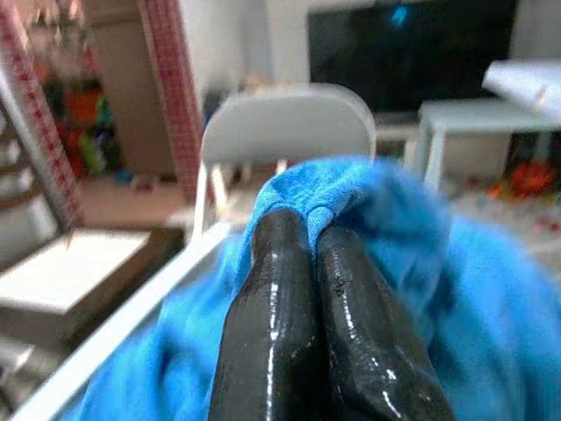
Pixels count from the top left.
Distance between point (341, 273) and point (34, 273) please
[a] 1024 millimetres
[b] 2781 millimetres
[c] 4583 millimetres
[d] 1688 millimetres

a

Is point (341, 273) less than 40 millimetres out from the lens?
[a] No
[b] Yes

a

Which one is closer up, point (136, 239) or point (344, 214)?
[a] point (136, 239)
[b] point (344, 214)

b

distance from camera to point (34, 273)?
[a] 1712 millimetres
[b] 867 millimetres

b

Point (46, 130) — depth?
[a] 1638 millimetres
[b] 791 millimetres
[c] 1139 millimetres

c

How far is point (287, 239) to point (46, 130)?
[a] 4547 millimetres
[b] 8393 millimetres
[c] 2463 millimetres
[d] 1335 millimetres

d

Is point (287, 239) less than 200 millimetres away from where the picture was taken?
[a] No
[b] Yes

b

